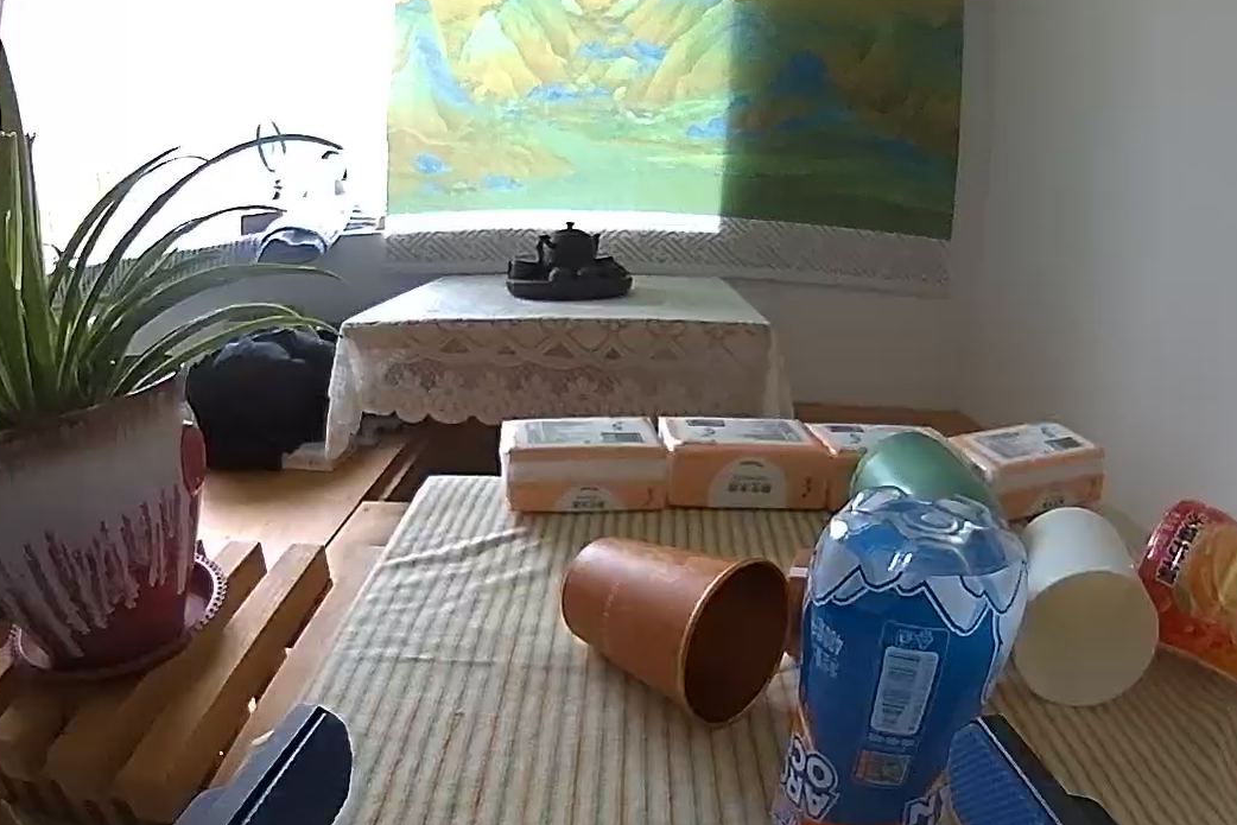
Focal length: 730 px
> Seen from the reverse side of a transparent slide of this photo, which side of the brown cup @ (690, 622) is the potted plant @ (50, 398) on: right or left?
right
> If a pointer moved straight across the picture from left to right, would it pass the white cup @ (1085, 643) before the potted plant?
no
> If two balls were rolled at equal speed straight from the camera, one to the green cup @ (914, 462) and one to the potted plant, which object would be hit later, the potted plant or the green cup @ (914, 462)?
the green cup
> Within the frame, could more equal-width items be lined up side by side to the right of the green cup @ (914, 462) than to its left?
no
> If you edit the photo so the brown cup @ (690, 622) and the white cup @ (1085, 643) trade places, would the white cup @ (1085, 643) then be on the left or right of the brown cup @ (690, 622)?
left
